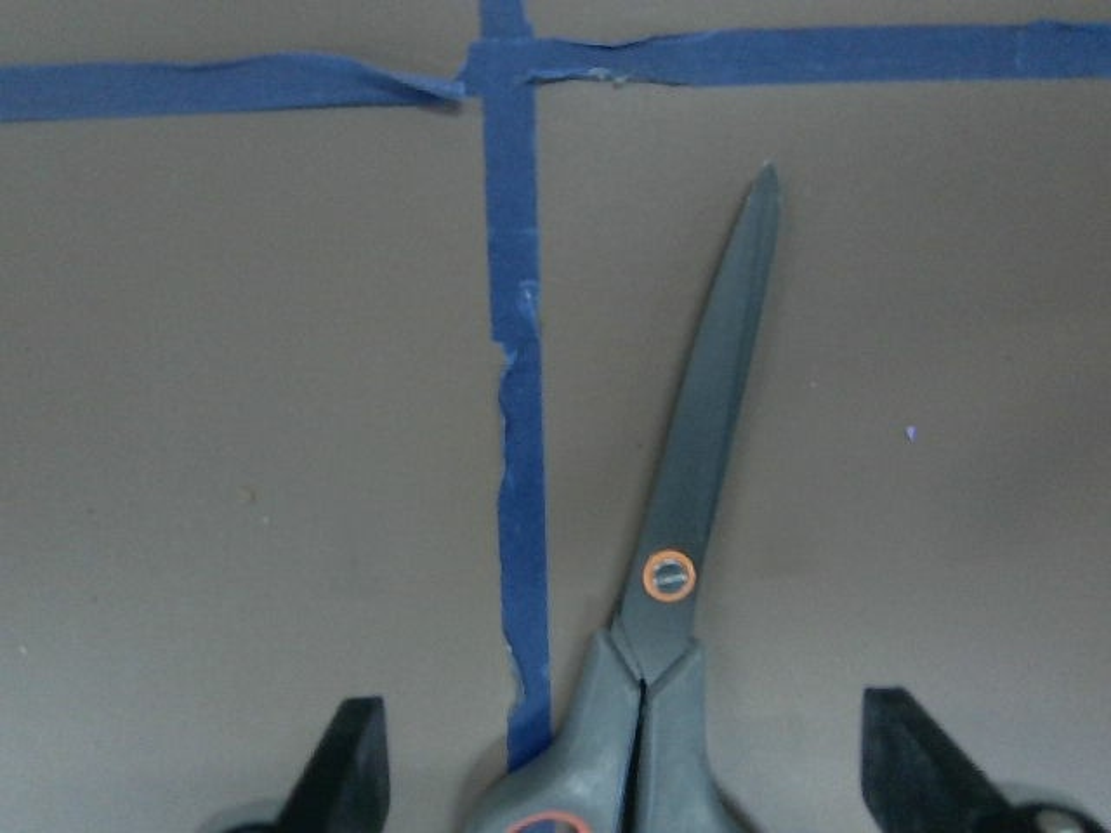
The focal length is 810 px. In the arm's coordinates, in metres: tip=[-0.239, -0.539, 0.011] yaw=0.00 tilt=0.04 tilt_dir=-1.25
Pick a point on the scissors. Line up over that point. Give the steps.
Scissors: pixel (627, 767)
Going straight down, the gripper lands at: (616, 694)
Error right in the image ≈ 0.002 m
Error up in the image ≈ -0.017 m
Image right, in the arm's axes = (cos(yaw), sin(yaw)) = (cos(0.00), sin(0.00)) = (1.000, 0.000)
Image up, in the arm's axes = (-sin(yaw), cos(yaw)) = (0.000, 1.000)
Move = error right * image right + error up * image up = 0.002 * (1.000, 0.000) + (-0.017) * (0.000, 1.000) = (0.002, -0.017) m
Goal = tip + move = (-0.239, -0.539) + (0.002, -0.017) = (-0.237, -0.556) m
Distance to move = sqrt(0.002^2 + (-0.017)^2) = 0.017 m
Lined up to begin with (within 0.02 m)? 0.017 < 0.02, so yes
